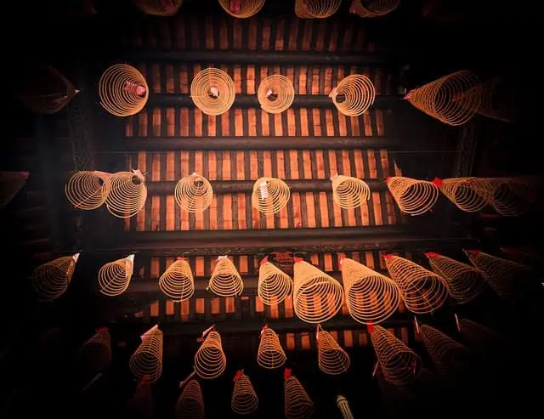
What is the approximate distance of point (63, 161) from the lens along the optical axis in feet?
15.2

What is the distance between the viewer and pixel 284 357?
16.9 feet

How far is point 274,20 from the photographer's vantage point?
217 inches

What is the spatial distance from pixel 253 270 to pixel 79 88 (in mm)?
3988

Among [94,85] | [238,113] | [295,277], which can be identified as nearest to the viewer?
[295,277]

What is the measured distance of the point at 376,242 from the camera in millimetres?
5152

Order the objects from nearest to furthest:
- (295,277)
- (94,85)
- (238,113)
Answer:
(295,277) → (94,85) → (238,113)

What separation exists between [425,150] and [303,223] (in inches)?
98.9

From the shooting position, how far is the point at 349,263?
173 inches

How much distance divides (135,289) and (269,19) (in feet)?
16.7

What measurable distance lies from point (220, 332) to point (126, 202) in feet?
9.06

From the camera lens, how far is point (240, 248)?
4934 millimetres

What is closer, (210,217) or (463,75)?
(463,75)

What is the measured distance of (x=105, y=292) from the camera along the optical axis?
4766 millimetres

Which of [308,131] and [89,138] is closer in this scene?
[89,138]

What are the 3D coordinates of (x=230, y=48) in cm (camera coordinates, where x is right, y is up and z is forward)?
(-75, 293, 573)

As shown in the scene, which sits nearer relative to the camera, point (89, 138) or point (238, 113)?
point (89, 138)

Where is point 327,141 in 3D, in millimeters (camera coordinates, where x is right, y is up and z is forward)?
(1031, 1259, 5824)

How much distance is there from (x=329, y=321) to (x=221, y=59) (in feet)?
16.6

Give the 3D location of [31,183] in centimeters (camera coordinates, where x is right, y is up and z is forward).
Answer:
(-335, 37, 438)

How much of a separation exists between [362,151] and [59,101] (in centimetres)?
504

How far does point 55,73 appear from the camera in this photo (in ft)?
13.1

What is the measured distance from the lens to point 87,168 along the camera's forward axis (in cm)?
479
